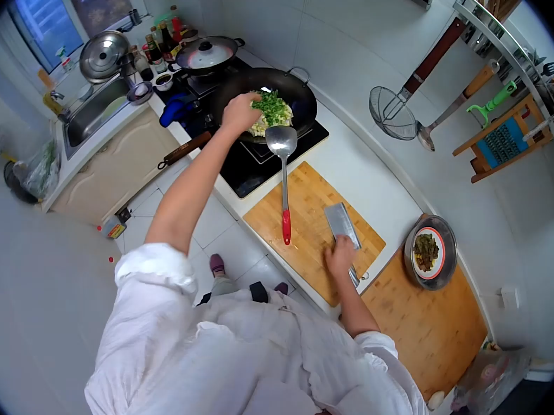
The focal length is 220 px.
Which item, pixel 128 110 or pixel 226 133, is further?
pixel 128 110

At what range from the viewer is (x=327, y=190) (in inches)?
29.16

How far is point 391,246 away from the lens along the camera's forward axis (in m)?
0.717

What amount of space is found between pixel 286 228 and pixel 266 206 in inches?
4.32

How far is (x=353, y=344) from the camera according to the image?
0.245 meters

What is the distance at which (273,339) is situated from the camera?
0.685 ft

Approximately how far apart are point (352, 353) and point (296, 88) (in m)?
0.788

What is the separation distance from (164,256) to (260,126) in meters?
0.588

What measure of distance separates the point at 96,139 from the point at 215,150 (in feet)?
2.967

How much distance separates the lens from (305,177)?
0.742 metres

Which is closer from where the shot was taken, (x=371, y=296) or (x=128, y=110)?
(x=371, y=296)

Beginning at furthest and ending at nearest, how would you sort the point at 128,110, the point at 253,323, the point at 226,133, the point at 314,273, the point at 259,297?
the point at 128,110
the point at 314,273
the point at 259,297
the point at 226,133
the point at 253,323

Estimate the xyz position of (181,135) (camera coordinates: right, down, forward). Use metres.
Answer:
(-0.368, -0.282, 0.746)

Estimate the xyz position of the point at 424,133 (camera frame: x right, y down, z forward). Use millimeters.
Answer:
(390, -194, 444)

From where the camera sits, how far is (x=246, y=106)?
0.390 m

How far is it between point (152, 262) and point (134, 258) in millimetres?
24

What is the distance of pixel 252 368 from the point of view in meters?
0.162

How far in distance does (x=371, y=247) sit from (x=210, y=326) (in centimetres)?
64.7

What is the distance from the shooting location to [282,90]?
73.2cm

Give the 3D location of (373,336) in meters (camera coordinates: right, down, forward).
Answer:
(0.195, 0.254, 0.341)

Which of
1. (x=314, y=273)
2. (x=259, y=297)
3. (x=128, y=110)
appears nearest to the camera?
(x=259, y=297)

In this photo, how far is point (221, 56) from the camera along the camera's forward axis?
0.757 metres
